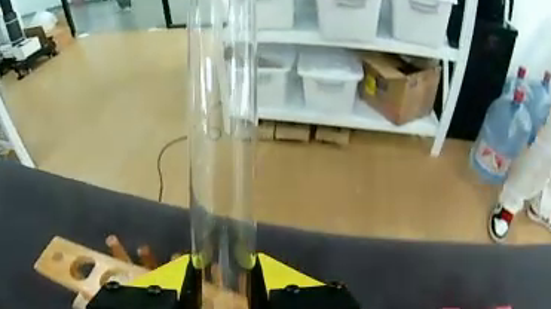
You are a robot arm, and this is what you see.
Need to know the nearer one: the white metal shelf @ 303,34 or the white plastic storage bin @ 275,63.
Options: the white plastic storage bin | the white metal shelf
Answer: the white metal shelf
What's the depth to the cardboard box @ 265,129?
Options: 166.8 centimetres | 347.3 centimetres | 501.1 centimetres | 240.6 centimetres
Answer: 166.8 centimetres
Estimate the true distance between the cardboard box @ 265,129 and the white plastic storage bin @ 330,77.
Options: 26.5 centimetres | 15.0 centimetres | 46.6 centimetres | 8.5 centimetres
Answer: 46.6 centimetres
